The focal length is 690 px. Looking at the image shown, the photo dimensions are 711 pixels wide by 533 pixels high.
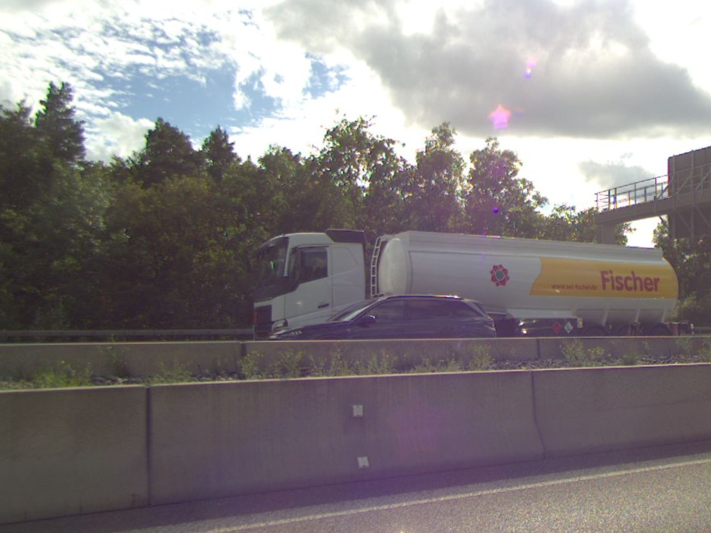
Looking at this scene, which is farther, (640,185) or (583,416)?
(640,185)

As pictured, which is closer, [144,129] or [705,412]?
[705,412]

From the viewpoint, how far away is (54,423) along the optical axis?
5.17 metres

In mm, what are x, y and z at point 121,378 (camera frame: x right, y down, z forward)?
(-1924, 912, 6193)

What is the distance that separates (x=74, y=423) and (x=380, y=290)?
13915mm

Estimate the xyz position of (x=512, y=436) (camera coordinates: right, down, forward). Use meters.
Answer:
(1.50, 1.56, 6.42)

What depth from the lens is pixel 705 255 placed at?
52.0 meters

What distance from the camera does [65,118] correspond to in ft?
183

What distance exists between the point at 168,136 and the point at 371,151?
25.2 meters

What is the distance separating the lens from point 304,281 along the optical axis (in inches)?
656

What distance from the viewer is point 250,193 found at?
123 ft

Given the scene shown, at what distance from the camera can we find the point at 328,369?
6.41m

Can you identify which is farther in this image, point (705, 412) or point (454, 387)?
point (705, 412)

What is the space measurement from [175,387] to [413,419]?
6.66 feet

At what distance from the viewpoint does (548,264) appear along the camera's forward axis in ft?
63.4

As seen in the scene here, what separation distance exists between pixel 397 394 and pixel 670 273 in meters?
17.7

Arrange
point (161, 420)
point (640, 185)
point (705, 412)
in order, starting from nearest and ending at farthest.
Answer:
point (161, 420) → point (705, 412) → point (640, 185)

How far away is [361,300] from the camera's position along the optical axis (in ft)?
56.0

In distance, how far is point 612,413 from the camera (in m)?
7.00

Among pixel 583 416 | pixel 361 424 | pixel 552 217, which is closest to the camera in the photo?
pixel 361 424

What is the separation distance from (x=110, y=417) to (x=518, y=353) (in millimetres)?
4601

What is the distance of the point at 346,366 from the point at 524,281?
42.2 feet

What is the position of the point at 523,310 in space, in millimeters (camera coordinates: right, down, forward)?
(4754, 1172, 19086)
